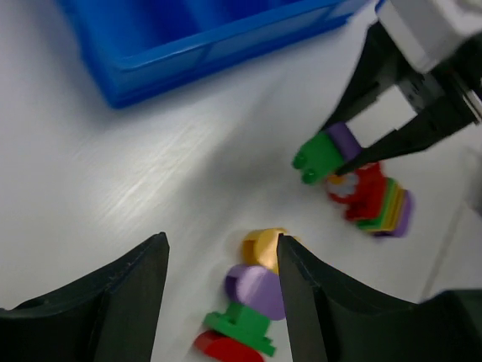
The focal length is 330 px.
Query: Along the line the hand is pointing, how far ahead of the fingertips does the blue bin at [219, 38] lie?
Result: 178 millimeters
Query: Could you work out how far sideways the hand must move to line up with the blue bin?
Result: left by 5 millimeters
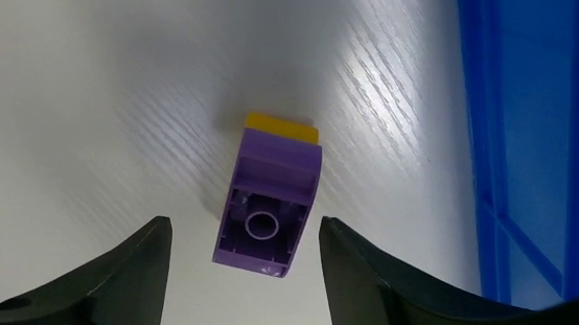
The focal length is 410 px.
Query: Along the line the hand is pointing, how far ahead of the fingertips does the purple brick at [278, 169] lie?
Result: 17 millimeters
Query: Could you work out how far sideways the hand must move to line up with the purple brick?
Result: right by 13 millimeters
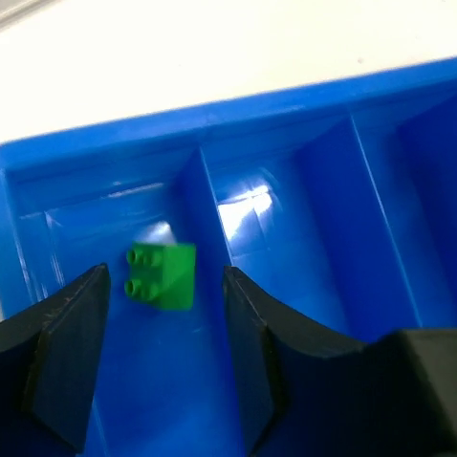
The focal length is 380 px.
Query: Along the line the hand is pointing, how far ahead of the fingertips does the blue bin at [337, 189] lie?
Result: 72 millimeters
Query: Could you work out how far sideways the hand must move to line up with the blue bin?
Result: right by 97 millimeters
